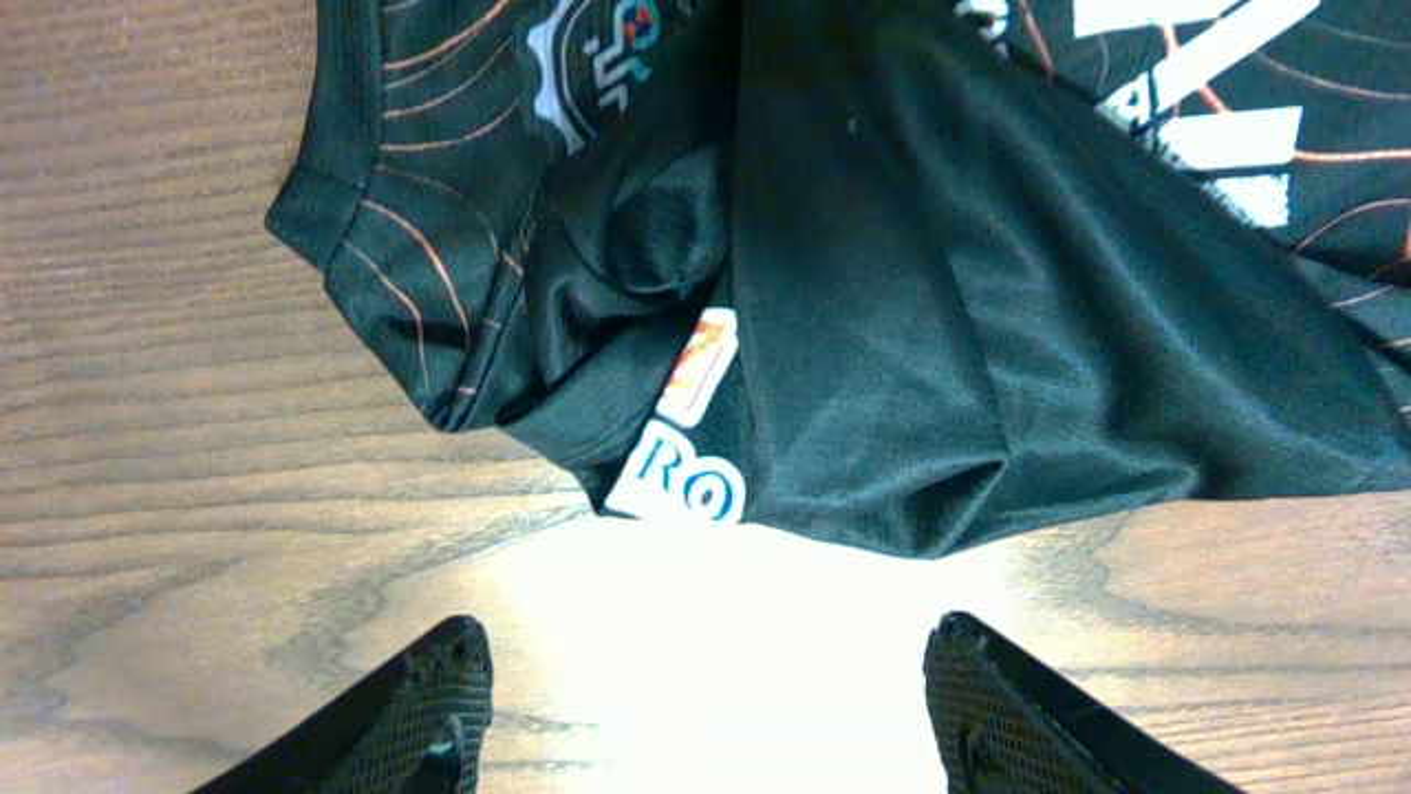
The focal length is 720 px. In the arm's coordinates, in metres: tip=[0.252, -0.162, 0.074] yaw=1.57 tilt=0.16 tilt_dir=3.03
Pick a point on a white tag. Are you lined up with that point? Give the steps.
White tag: pixel (677, 486)
Going straight down, the gripper lands at: (702, 459)
Gap right in the image ≈ -0.005 m
Gap up in the image ≈ -0.007 m
Image right, in the arm's axes = (cos(yaw), sin(yaw)) = (cos(1.57), sin(1.57)) = (0.001, 1.000)
Image up, in the arm's axes = (-sin(yaw), cos(yaw)) = (-1.000, 0.001)
Move = gap right × image right + gap up × image up = -0.005 × (0.001, 1.000) + (-0.007) × (-1.000, 0.001) = (0.007, -0.005) m
Goal = tip + move = (0.252, -0.162) + (0.007, -0.005) = (0.259, -0.167) m
Length of the move = √(0.007² + (-0.005)²) = 0.009 m
Lined up (within 0.02 m)? 0.009 < 0.02, so yes
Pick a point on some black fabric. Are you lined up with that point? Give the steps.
Black fabric: pixel (1046, 353)
Going straight down, the gripper lands at: (702, 459)
Gap right in the image ≈ 0.078 m
Gap up in the image ≈ 0.024 m
Image right, in the arm's axes = (cos(yaw), sin(yaw)) = (cos(1.57), sin(1.57)) = (0.001, 1.000)
Image up, in the arm's axes = (-sin(yaw), cos(yaw)) = (-1.000, 0.001)
Move = gap right × image right + gap up × image up = 0.078 × (0.001, 1.000) + 0.024 × (-1.000, 0.001) = (-0.024, 0.078) m
Goal = tip + move = (0.252, -0.162) + (-0.024, 0.078) = (0.228, -0.084) m
Length of the move = √((-0.024)² + 0.078²) = 0.082 m
Lined up (within 0.02 m)? 0.082 ≥ 0.02, so no
